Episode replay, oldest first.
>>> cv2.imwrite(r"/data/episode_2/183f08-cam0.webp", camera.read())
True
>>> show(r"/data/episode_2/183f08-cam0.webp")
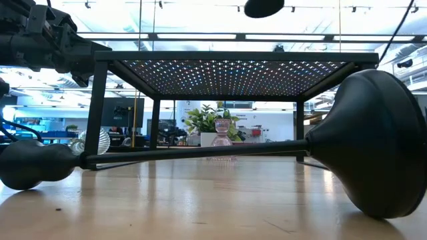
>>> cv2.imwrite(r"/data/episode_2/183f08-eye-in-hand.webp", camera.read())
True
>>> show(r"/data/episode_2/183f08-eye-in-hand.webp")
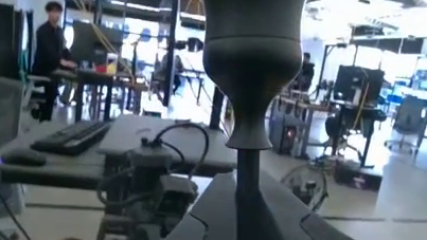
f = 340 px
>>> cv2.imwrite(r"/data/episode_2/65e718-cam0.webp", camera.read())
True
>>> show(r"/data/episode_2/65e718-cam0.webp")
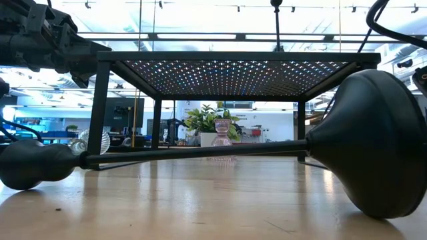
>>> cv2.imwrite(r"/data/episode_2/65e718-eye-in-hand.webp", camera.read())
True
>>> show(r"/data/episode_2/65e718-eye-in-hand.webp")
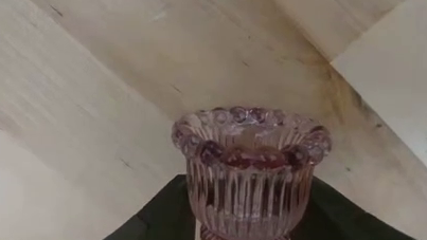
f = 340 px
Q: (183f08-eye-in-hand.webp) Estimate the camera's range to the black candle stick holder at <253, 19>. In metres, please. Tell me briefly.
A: 0.09 meters.
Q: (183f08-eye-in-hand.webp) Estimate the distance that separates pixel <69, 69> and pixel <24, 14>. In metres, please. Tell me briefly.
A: Around 1.63 meters.
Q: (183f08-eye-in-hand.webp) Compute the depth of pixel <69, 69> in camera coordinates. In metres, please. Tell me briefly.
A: Maybe 3.85 meters.
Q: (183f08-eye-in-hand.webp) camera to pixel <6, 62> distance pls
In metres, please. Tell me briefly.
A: I'd estimate 4.78 meters.
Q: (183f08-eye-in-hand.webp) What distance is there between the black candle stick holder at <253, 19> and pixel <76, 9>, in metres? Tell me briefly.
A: approx 5.35 meters
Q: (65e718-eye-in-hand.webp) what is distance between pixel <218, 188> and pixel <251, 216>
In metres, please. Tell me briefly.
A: It's about 0.01 meters.
